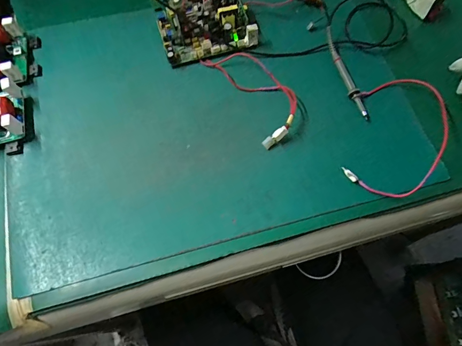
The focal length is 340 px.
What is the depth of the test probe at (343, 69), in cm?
43.2
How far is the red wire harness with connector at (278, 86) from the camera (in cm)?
42.4
